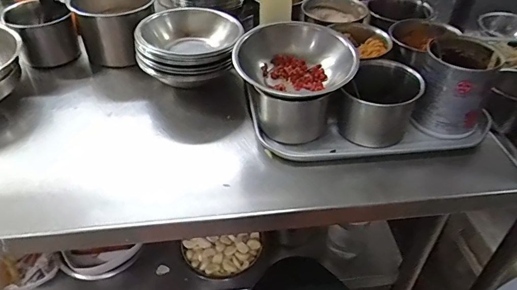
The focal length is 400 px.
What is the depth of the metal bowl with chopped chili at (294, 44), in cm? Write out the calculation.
Edge pixels: (232, 60), (360, 60)
Physical size ≈ 17.8 cm
Size in pixels = 360 - 232 = 128 px
Distance from the camera = focal length × physical size / size in pixels = 400 × 17.8 / 128 = 55.6 cm
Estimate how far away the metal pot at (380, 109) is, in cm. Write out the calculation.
Edge pixels: (396, 62), (356, 144)
Physical size ≈ 13.5 cm
Size in pixels = √((396 - 356)² + (144 - 62)²) = 91 px
Distance from the camera = focal length × physical size / size in pixels = 400 × 13.5 / 91 = 59.3 cm
